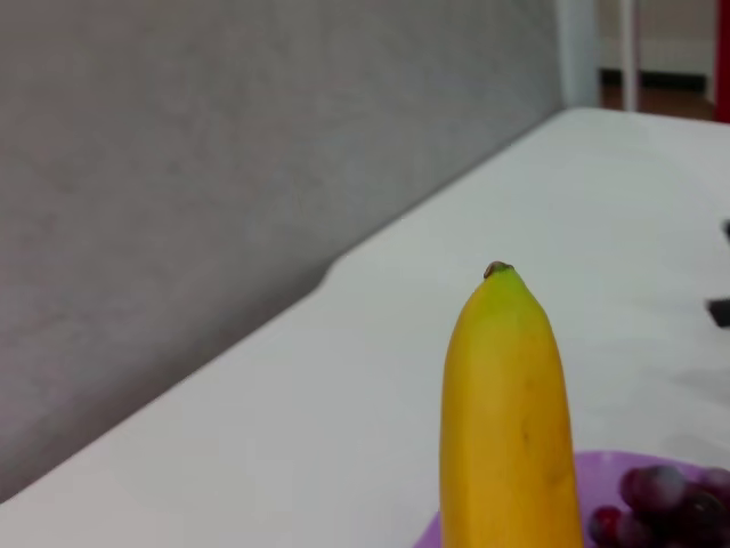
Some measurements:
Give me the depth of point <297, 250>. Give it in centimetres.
approximately 67 centimetres
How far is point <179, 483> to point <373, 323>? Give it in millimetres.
approximately 202 millimetres
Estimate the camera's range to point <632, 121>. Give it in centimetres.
approximately 79 centimetres
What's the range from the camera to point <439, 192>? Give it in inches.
approximately 30 inches
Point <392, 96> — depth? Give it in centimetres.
approximately 67 centimetres
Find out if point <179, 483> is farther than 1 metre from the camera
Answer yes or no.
no
